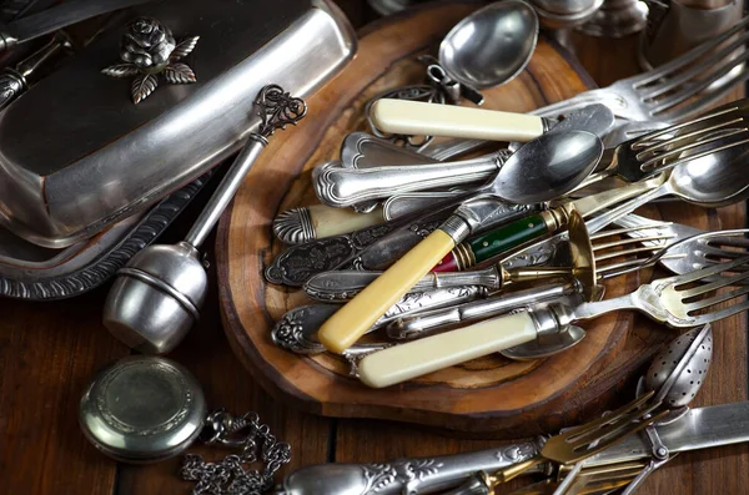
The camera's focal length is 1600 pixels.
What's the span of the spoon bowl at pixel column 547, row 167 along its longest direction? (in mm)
50 mm
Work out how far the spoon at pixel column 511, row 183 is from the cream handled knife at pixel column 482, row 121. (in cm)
3.2 cm
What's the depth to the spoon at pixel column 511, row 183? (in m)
0.647 m
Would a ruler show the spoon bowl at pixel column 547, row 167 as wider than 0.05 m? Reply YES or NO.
NO
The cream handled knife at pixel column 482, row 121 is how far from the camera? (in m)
0.661 m
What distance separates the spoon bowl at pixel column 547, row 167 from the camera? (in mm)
646 mm
